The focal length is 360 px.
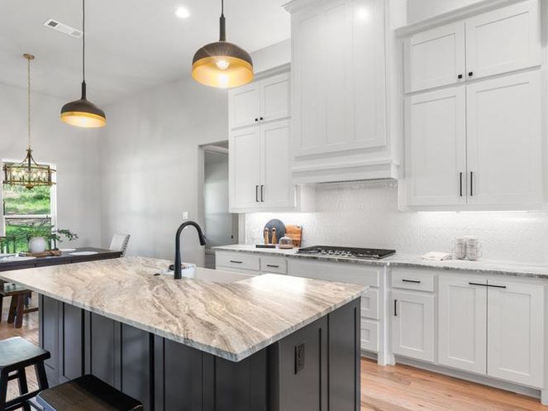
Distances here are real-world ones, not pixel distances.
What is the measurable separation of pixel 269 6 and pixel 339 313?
127 inches

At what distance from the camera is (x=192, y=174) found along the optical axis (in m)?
5.35

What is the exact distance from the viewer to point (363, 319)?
3.14m

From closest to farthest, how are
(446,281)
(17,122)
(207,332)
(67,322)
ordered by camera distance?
(207,332)
(67,322)
(446,281)
(17,122)

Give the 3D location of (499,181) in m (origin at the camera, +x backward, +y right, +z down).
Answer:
(-2.75, 1.66, -0.17)

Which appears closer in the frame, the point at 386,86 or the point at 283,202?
the point at 386,86

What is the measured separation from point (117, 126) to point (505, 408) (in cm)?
672

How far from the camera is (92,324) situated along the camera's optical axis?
2.03m

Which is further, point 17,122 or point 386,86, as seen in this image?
point 17,122

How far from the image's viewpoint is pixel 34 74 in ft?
17.5

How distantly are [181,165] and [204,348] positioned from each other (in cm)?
469

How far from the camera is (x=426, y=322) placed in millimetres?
2853

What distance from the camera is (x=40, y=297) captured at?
2485 millimetres

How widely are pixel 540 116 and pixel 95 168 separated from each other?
6827mm

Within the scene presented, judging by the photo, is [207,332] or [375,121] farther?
[375,121]

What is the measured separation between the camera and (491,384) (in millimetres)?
2683

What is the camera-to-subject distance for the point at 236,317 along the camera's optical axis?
138 centimetres

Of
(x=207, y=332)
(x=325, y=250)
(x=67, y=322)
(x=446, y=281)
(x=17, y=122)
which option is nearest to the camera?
(x=207, y=332)

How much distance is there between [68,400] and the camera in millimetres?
1366

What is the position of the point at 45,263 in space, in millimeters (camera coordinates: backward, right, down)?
(-4207, -2757, 698)

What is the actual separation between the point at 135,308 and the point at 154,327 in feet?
0.98

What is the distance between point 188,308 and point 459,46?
2860 mm

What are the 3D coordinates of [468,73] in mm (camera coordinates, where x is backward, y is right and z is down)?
(-2900, 1493, -1015)
